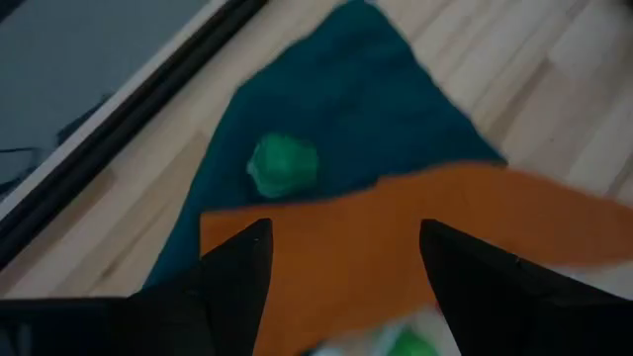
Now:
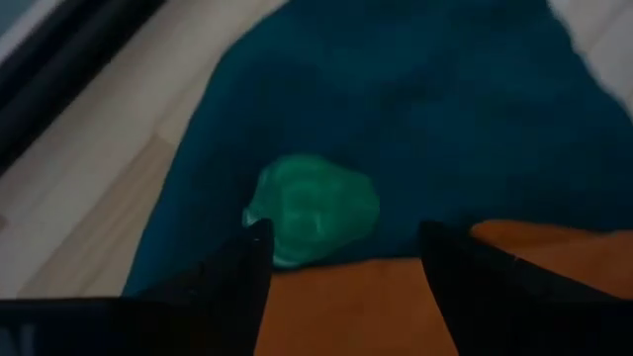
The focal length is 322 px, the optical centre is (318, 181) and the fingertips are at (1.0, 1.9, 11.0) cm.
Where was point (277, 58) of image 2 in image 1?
[265, 91]
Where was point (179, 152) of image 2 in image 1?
[211, 144]
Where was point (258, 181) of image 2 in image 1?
[254, 150]
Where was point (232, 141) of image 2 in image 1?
[241, 133]
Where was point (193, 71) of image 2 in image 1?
[226, 92]
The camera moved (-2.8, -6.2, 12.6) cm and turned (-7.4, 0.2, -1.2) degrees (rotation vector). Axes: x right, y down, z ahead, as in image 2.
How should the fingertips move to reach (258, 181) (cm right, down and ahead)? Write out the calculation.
Same point in image 1: (254, 150)
Lens distortion: small
Without the rotation = (254, 150) rotated by (7.4, -0.2, 1.2) degrees = (253, 106)
Parallax in y = 106 − 181 = -75 px
Pixels from centre = 106 − 181 = -75 px
Depth = (focal length × move down − pixels from centre × move ahead) ÷ parallax = (322 × (-6.2) − (-75) × 12.6) ÷ (-75) = (-1996.4 − (-945)) ÷ (-75) = -1051.4 ÷ (-75) = 14.0 cm
Right of the camera = (x − centre x) × depth ÷ focal length = (258 − 318) × 14.0 ÷ 322 = -2.6 cm
Down from the camera = (y − centre y) × depth ÷ focal length = (181 − 181) × 14.0 ÷ 322 = 0.0 cm
From the fingertips = (right, down, depth) − fingertips = (-2.6, 0.0, 14.0) − (1.0, 1.9, 11.0) = (-3.6, -1.9, 3.0) cm
Between the fingers? no
